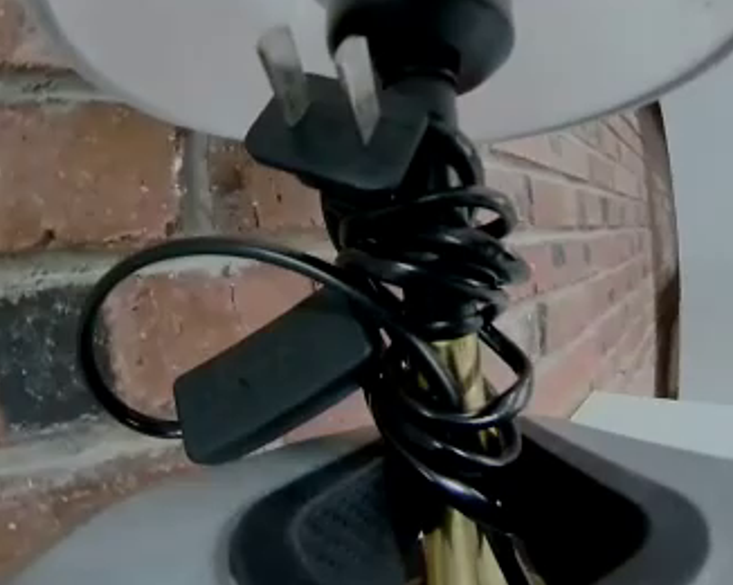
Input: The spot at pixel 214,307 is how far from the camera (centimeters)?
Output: Somewhere near 12.9 centimeters.
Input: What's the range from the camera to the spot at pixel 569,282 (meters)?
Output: It's 0.311 meters away.
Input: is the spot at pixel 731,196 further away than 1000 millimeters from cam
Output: no
